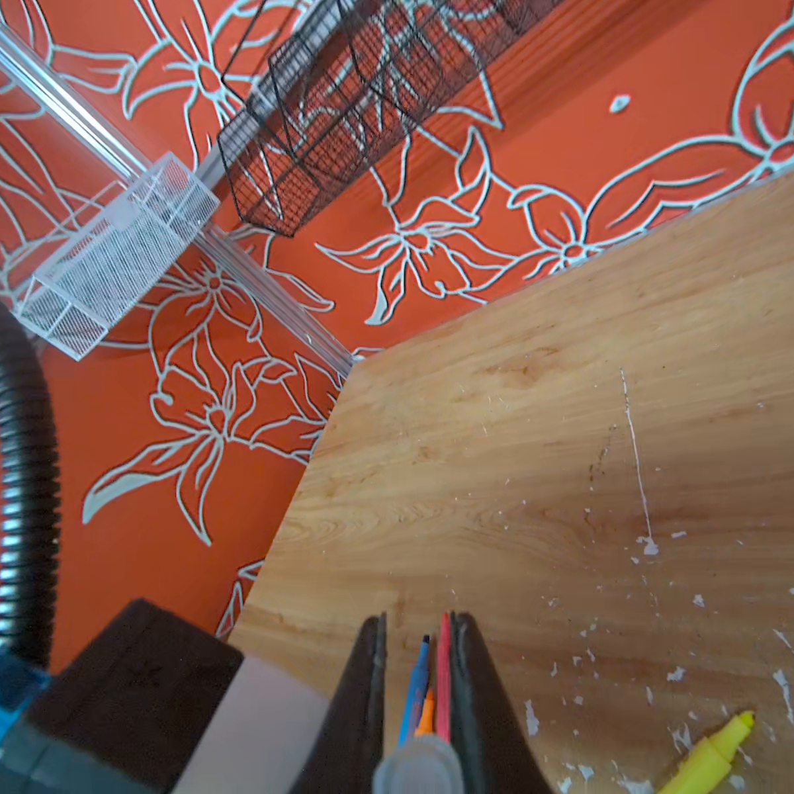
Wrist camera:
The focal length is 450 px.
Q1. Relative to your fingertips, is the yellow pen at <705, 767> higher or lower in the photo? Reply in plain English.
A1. In the photo, the yellow pen at <705, 767> appears lower than the fingertips.

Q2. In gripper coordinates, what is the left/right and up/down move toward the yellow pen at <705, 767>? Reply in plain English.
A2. Aligning the claw with the yellow pen at <705, 767> in gripper coordinates takes 15.1 centimeters right and 18.3 centimeters down.

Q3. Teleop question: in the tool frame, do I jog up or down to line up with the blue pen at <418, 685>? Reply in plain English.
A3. For pointing at the blue pen at <418, 685>, the required vertical shift in the gripper's own frame is down.

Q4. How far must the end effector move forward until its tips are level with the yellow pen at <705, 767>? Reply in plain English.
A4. In the pointing direction, the distance still to close between the jaws and the yellow pen at <705, 767> is 5.9 centimeters.

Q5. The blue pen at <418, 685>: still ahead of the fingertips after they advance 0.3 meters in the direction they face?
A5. No

